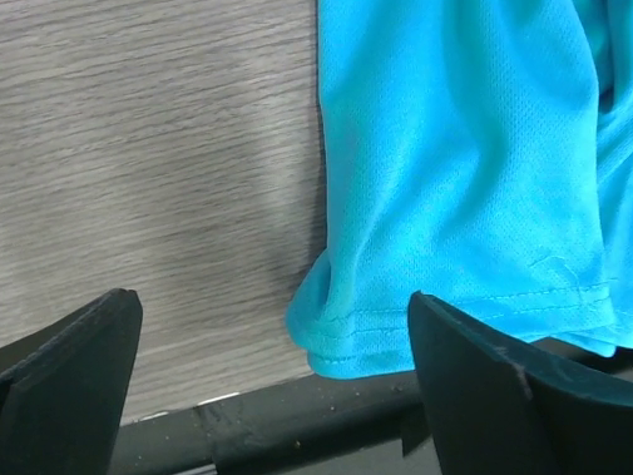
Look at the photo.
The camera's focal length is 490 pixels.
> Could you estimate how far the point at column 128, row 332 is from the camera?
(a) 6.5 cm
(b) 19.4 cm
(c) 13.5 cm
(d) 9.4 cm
(c) 13.5 cm
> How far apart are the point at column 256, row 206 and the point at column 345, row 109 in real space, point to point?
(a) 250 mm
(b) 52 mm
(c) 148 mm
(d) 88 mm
(b) 52 mm
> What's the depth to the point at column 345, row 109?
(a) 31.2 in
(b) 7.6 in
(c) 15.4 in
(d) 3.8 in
(b) 7.6 in
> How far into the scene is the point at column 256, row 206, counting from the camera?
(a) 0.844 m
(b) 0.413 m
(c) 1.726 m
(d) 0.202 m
(d) 0.202 m
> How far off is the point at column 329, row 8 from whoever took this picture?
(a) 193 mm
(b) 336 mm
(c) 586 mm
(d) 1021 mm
(a) 193 mm
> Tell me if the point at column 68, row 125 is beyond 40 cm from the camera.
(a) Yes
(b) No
(b) No
